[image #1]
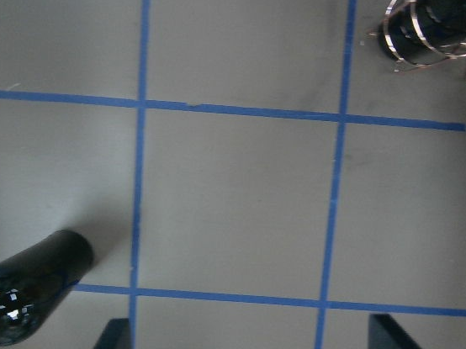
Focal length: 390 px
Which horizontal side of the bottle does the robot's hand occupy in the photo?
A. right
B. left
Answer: A
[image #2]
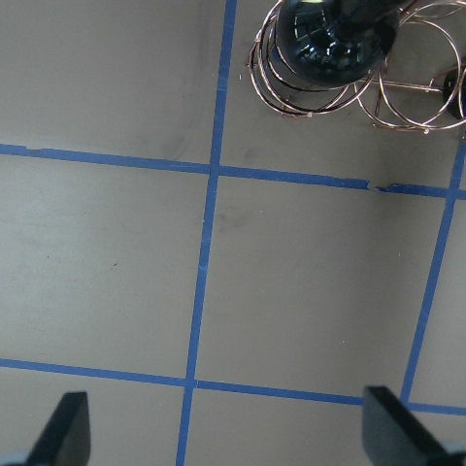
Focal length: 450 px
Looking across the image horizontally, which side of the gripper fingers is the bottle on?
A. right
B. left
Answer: A
